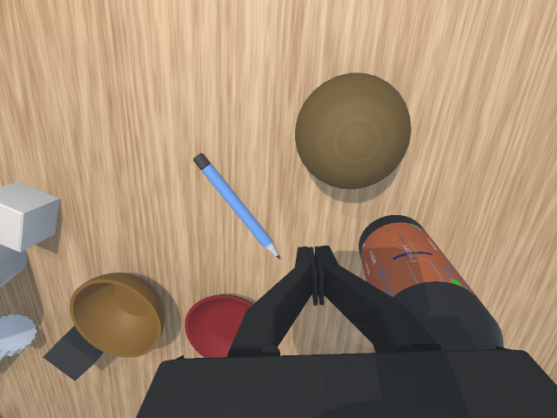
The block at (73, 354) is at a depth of 27.6 cm.
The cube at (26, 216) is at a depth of 23.4 cm.
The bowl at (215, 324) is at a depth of 28.7 cm.
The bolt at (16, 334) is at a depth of 30.0 cm.
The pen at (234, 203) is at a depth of 23.6 cm.
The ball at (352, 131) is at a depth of 15.3 cm.
